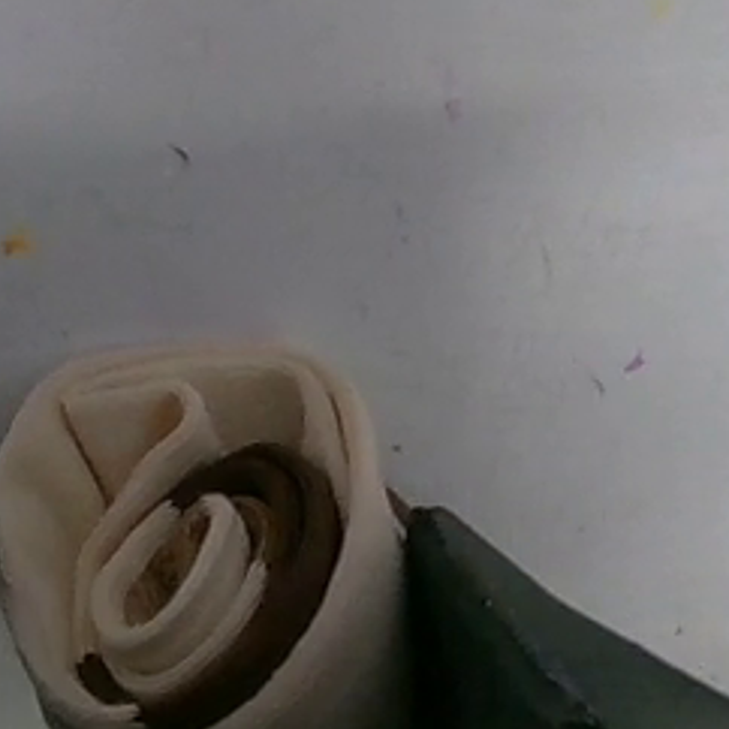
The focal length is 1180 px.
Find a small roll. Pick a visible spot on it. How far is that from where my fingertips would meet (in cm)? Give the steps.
Where the fingertips would meet: pixel (189, 527), depth ≈ 14.9 cm
Small roll: pixel (197, 531), depth ≈ 13.6 cm
Ahead = object depth − fingertip depth = 13.6 − 14.9 = -1.3 cm
Right of the fingertips ≈ 0.1 cm
Down from the fingertips ≈ -0.1 cm
Straight-line distance = √(ahead² + right² + down²) = √((-1.3)² + 0.1² + (-0.1)²) = 1.3 cm
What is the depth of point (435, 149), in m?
0.15
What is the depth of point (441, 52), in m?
0.15
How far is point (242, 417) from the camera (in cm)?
14.2
